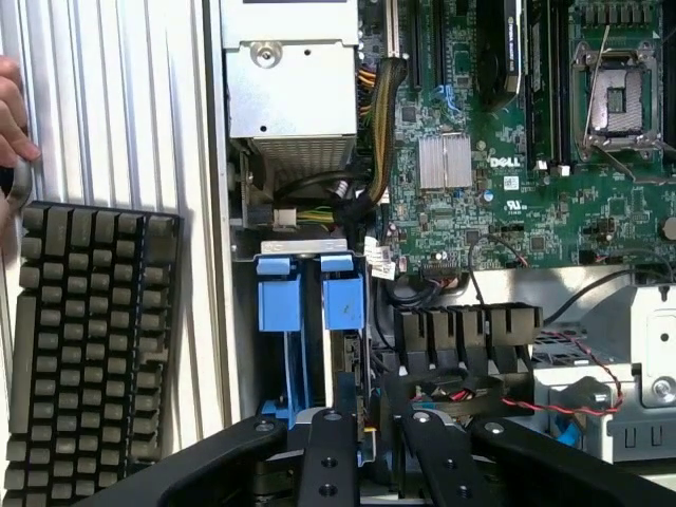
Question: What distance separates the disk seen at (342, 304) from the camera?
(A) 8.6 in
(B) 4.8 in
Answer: (A) 8.6 in

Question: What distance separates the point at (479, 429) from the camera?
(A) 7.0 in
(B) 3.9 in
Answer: (B) 3.9 in

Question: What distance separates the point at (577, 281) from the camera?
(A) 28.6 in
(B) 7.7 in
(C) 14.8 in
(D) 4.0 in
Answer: (C) 14.8 in

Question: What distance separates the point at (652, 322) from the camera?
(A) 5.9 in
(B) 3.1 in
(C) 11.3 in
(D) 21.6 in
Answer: (C) 11.3 in

